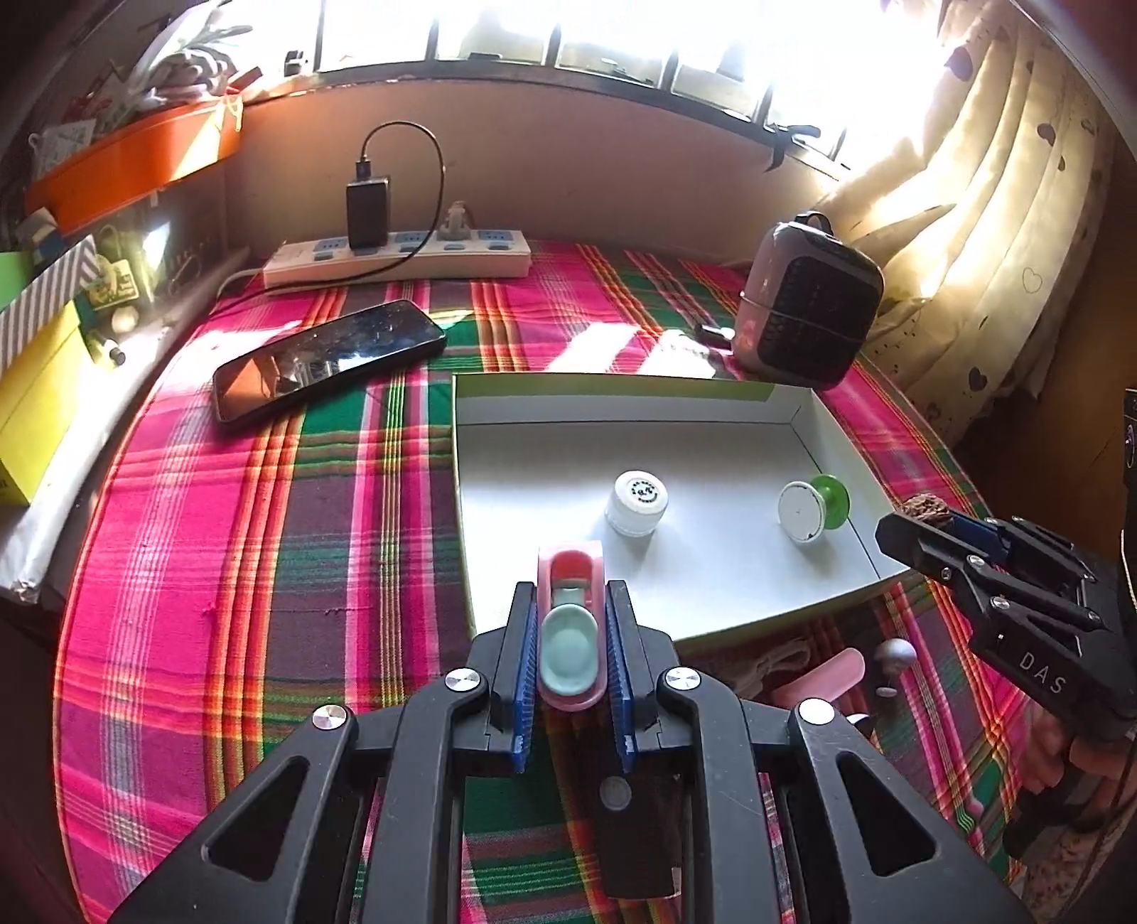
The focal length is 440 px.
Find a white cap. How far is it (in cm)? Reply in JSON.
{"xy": [637, 505], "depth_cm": 19.7}
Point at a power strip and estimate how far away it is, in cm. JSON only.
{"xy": [491, 254], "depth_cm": 35.2}
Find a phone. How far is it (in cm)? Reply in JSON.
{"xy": [318, 360], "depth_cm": 23.9}
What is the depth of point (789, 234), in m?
0.254
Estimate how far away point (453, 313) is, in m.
0.314
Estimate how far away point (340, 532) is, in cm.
18.2
